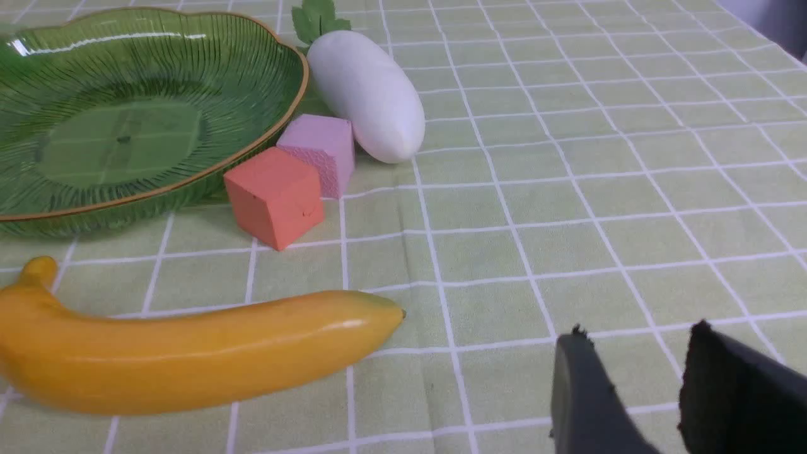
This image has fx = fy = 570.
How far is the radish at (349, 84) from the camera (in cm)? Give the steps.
Actual size ≈ 5.5 cm
Edge pixels: (326, 104), (386, 53)
Size in the image = √((386 − 326)² + (104 − 53)²) = 79 px
Distance = focal length × actual size / size in the image = 570 × 5.5 / 79 = 39.7 cm
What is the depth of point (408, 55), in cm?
52.3
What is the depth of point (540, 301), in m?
0.305
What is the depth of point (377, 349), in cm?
28.0
